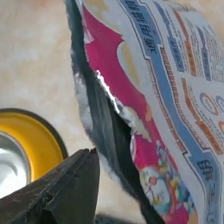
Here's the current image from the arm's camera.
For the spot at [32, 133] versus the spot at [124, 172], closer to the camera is the spot at [124, 172].
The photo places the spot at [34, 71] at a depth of 61.2 centimeters.
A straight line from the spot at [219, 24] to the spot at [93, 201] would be 45.7 centimeters long.
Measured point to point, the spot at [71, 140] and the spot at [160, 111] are 33.1 centimeters apart.
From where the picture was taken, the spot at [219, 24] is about 53.4 centimeters away.
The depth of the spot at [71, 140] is 56.8 centimeters.
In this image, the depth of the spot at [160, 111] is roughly 25.2 centimeters.
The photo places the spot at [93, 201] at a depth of 13.9 centimeters.
